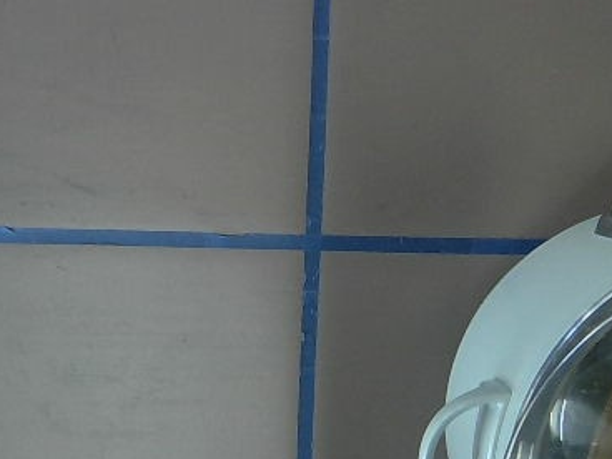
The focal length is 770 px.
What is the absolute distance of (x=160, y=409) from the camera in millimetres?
480

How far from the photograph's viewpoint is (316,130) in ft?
1.54

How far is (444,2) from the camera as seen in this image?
46.6 centimetres

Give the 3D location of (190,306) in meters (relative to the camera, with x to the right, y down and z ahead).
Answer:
(-0.072, 0.048, 0.475)

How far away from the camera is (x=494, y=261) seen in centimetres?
48.0

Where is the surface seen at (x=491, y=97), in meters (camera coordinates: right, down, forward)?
(0.108, -0.077, 0.472)

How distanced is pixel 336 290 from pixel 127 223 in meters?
0.14

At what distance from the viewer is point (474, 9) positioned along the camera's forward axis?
1.532 ft

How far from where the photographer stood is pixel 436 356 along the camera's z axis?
48.4 centimetres

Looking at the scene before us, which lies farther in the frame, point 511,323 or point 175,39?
point 175,39

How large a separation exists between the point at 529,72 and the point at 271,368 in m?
0.23

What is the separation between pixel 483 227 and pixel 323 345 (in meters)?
0.12

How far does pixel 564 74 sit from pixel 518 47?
0.03 m

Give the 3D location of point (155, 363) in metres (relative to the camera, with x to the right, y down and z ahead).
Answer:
(-0.095, 0.085, 0.478)

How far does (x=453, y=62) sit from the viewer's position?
0.47 m

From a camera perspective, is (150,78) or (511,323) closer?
(511,323)

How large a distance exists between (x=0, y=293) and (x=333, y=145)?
0.23m

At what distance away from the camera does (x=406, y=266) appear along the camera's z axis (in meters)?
0.48

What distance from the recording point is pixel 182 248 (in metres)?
0.47

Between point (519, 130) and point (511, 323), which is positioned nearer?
point (511, 323)

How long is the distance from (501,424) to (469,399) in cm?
1.8
